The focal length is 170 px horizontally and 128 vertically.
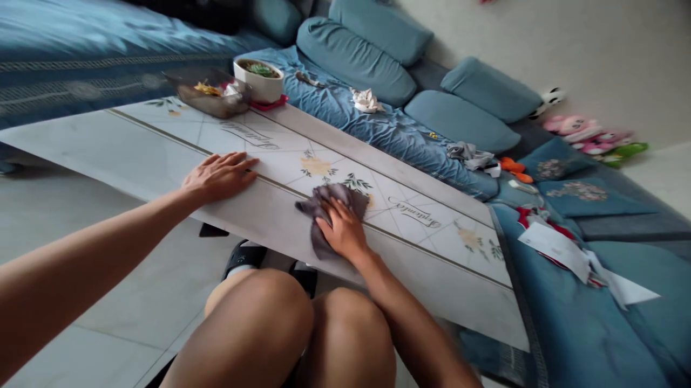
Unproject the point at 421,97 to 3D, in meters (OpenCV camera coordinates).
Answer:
(0.601, -0.910, 1.207)

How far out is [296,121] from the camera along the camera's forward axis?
2.046 ft

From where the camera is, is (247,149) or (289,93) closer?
(247,149)

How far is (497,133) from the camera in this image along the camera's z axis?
4.070 ft

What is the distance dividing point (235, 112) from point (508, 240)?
139.0 cm

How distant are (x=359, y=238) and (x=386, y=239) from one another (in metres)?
0.123

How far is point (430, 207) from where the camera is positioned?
0.594 metres

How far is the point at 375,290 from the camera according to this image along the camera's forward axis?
0.307 meters

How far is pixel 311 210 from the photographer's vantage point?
1.217 ft

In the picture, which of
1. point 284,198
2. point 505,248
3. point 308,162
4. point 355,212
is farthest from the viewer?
point 505,248

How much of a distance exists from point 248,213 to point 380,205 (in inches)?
13.69

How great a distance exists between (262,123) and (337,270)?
0.572m

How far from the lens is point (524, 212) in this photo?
96.9 centimetres

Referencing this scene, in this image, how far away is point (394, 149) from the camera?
0.957 m

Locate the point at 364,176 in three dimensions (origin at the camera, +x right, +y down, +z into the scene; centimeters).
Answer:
(8.9, -7.1, 55.0)

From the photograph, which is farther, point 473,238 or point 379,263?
point 473,238

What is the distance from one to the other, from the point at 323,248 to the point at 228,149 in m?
0.389

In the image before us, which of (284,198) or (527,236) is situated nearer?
(284,198)

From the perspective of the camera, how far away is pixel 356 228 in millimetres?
378

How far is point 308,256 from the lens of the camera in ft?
1.073

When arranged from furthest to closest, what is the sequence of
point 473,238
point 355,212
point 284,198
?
point 473,238, point 355,212, point 284,198

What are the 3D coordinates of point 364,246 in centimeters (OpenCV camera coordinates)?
(5.5, 14.6, 34.5)

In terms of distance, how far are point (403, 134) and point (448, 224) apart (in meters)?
0.736
